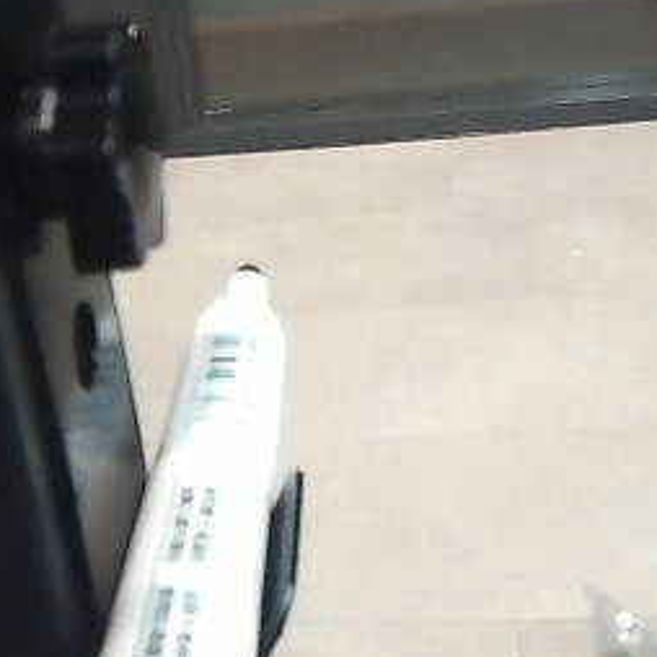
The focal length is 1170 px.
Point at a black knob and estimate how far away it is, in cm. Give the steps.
Pixel: (84, 125)
Edges: (87, 27), (87, 270)
Apparent size = 270 - 27 = 243 px
True size ≈ 2.2 cm
Distance = focal length * true size / apparent size = 1170 * 2.2 / 243 = 10.6 cm
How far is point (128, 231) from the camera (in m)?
0.105
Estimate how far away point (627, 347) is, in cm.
157.4
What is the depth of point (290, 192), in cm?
208.8
